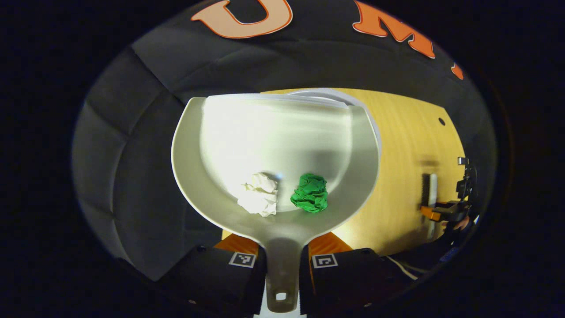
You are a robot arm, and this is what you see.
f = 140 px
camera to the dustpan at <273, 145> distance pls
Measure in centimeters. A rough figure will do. 16 centimeters.
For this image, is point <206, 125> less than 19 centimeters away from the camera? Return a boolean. true
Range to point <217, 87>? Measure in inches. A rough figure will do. Looks like 12 inches.
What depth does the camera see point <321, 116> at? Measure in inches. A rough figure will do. It's about 6 inches away.
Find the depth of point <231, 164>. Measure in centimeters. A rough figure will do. About 15 centimeters.
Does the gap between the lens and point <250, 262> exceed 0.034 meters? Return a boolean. true
